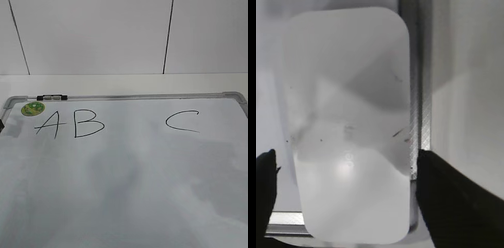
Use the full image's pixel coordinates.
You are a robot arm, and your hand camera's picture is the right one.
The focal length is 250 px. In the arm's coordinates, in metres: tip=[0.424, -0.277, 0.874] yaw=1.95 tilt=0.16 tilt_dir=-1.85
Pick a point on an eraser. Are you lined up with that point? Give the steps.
Eraser: at (349, 129)
Going straight down, the gripper lands at: (349, 148)
Offset right in the image ≈ 0.001 m
Offset up in the image ≈ 0.010 m
Image right, in the arm's axes = (cos(yaw), sin(yaw)) = (cos(1.95), sin(1.95)) = (-0.370, 0.929)
Image up, in the arm's axes = (-sin(yaw), cos(yaw)) = (-0.929, -0.370)
Move = offset right × image right + offset up × image up = 0.001 × (-0.370, 0.929) + 0.010 × (-0.929, -0.370) = (-0.010, -0.003) m
New position = tip + move = (0.424, -0.277) + (-0.010, -0.003) = (0.414, -0.280) m
Length of the move = √((-0.010)² + (-0.003)²) = 0.010 m
Lined up (within 0.02 m)? 0.010 < 0.02, so yes
